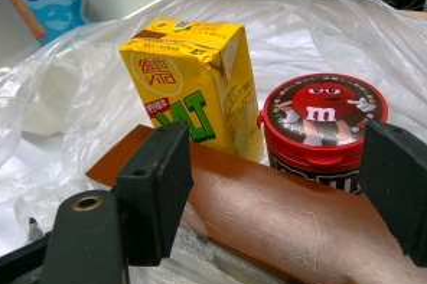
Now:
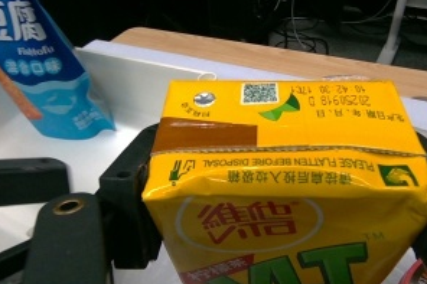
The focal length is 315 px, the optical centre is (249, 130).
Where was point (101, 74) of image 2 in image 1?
[99, 1]
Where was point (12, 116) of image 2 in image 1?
[27, 43]
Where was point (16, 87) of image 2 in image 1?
[24, 3]
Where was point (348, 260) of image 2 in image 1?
on the gripper
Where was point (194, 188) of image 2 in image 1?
moved
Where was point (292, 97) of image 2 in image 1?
moved
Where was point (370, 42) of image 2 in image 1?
hidden
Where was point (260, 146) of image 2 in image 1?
moved
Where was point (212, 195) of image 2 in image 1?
moved
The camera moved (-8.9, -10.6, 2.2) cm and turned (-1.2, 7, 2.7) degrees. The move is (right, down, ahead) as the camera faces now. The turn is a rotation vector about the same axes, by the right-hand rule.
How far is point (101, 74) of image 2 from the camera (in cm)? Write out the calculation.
In image 1: (99, 1)
Lens distortion: small
Without the rotation = (99, 1) rotated by (1.2, -7, -2.7) degrees = (40, -8)
Parallax in y = -8 - 74 = -82 px
Pixels from centre = -8 - 130 = -138 px
Depth = (focal length × move down - pixels from centre × move ahead) / parallax = (315 × (-10.6) - (-138) × 2.2) / (-82) = (-3339 - (-303.6)) / (-82) = -3035.4 / (-82) = 37.0 cm
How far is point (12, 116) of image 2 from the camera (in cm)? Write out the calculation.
In image 1: (27, 43)
Lens distortion: small
Without the rotation = (27, 43) rotated by (1.2, -7, -2.7) degrees = (-43, 39)
Parallax in y = 39 - 116 = -77 px
Pixels from centre = 39 - 130 = -91 px
Depth = (focal length × move down - pixels from centre × move ahead) / parallax = (315 × (-10.6) - (-91) × 2.2) / (-77) = (-3339 - (-200.2)) / (-77) = -3138.8 / (-77) = 40.8 cm
